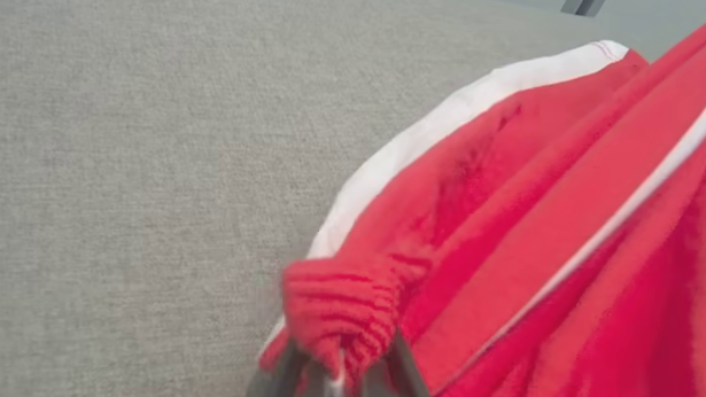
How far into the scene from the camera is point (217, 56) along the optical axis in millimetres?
237

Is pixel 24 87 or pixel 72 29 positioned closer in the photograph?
pixel 24 87

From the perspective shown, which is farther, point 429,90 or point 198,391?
point 429,90

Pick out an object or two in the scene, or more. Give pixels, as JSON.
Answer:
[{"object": "garment", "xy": [654, 328]}]

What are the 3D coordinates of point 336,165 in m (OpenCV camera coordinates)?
(-0.005, -0.011, 0.204)

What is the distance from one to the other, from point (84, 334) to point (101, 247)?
0.090ft

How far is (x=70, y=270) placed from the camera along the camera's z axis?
144 mm

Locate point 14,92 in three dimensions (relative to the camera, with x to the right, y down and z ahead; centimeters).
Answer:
(-10.9, -3.4, 18.7)

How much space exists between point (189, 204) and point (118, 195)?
20 millimetres

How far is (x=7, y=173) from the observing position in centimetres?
16.1

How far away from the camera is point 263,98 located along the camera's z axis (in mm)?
222

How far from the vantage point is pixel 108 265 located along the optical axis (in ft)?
0.484

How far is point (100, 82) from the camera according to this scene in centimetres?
20.3

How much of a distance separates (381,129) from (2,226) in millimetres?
136

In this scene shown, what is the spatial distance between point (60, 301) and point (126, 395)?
31 millimetres

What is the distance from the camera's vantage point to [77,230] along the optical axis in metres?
0.153

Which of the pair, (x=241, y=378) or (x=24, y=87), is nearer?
(x=241, y=378)

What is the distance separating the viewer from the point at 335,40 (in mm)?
279
